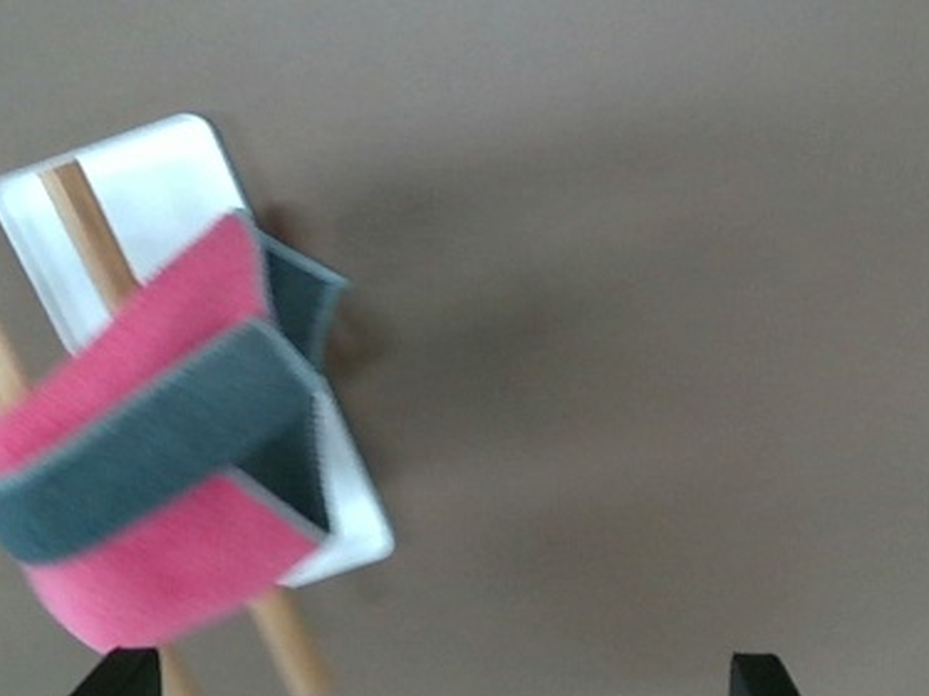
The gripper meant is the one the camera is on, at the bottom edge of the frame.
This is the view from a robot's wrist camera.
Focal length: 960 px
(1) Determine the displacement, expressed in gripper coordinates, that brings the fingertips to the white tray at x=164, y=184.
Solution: Measured from the fingertips in the gripper's own frame, the white tray at x=164, y=184 lies 14.8 cm to the left, 9.4 cm up and 28.3 cm forward.
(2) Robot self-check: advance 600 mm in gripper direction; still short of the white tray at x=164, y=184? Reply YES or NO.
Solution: NO
